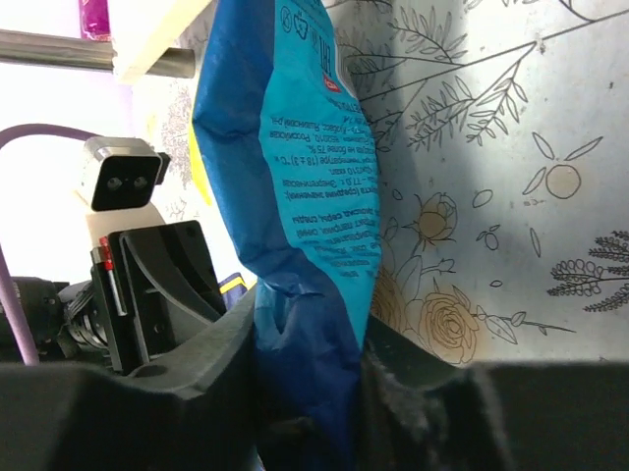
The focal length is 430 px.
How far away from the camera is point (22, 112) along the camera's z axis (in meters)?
0.641

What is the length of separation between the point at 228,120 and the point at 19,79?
0.721m

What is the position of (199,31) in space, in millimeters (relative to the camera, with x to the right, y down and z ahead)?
(-98, -173, 359)

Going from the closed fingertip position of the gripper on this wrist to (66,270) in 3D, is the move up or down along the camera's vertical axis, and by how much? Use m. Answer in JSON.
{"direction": "down", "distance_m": 0.039}

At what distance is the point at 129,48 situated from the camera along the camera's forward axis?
0.971 feet

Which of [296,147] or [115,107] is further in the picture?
[115,107]

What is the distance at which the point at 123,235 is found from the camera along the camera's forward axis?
0.248 meters

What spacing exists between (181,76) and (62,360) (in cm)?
26.1

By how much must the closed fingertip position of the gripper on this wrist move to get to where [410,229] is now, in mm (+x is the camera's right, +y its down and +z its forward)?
(42, -22, 17)

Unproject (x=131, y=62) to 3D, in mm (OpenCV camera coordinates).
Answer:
(-130, -123, 296)

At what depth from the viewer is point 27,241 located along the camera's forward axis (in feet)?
2.197

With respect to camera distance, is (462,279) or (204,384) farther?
(462,279)

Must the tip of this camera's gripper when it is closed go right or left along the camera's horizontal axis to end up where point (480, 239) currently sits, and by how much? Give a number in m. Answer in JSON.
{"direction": "right", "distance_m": 0.058}

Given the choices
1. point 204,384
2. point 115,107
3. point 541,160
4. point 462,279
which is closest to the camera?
point 204,384

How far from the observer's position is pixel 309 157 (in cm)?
11.1

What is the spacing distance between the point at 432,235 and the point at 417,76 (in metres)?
0.058

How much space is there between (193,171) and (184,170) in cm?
5.1

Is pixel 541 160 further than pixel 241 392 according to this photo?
Yes

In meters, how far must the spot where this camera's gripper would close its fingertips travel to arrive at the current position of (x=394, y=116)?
0.078

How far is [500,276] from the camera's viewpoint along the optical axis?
0.437 feet

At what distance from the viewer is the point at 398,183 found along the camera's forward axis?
0.169 m

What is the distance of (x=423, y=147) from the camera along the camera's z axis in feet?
0.512

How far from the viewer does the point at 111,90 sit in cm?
70.0

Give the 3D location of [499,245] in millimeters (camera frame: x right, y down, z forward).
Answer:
(57, 3, 133)

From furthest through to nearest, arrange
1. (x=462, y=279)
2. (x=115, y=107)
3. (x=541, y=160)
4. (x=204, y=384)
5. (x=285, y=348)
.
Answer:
(x=115, y=107), (x=462, y=279), (x=541, y=160), (x=285, y=348), (x=204, y=384)

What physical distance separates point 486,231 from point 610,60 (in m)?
0.055

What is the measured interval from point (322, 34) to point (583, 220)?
9.0cm
